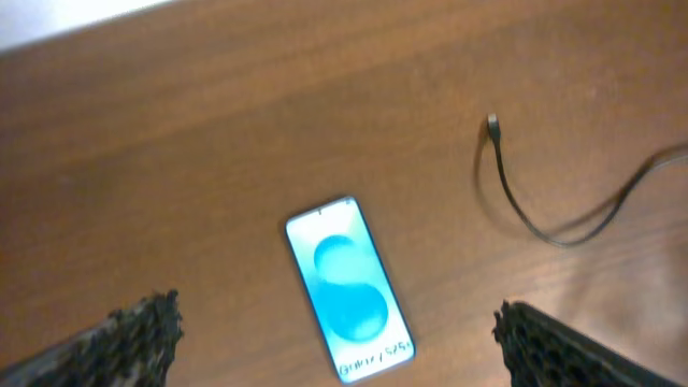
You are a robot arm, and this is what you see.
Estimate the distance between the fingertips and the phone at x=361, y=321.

0.241 meters

